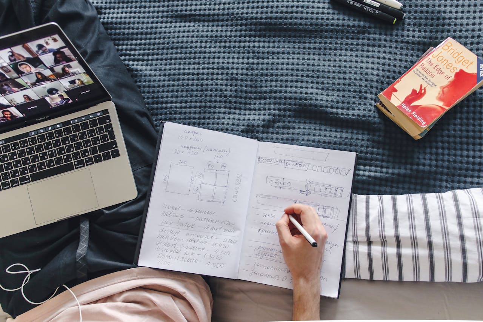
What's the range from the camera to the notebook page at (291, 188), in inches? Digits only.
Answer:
36.2
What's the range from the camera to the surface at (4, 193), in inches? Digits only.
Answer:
34.8
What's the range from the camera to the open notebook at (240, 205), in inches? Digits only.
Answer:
36.3
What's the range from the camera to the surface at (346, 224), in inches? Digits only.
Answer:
35.4
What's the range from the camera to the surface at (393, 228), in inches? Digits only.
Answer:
34.4
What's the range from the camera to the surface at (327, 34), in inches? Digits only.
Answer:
37.4
